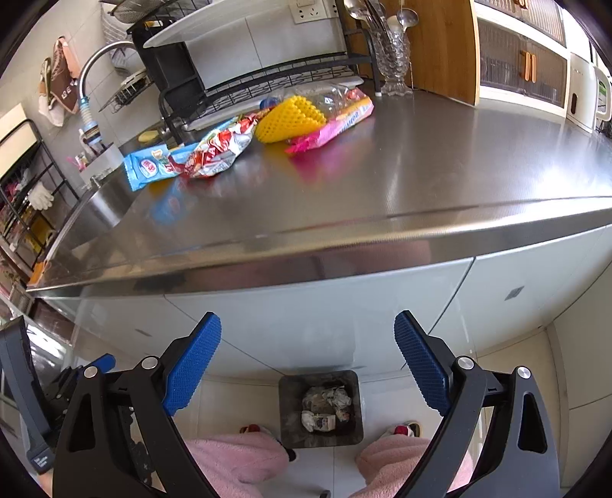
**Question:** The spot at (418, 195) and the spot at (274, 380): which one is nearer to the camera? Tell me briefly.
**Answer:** The spot at (418, 195), I think.

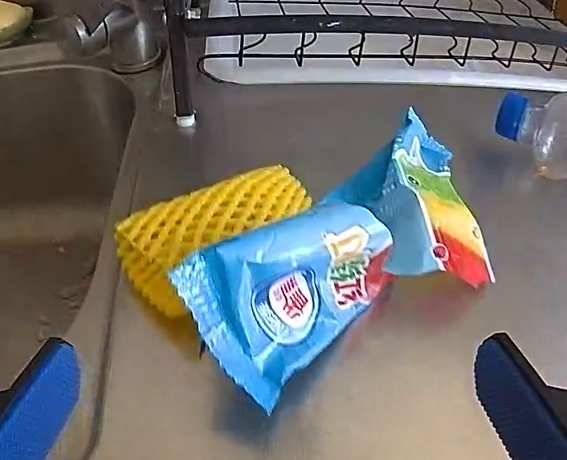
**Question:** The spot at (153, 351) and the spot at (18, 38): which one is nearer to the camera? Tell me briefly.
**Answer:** The spot at (153, 351), I think.

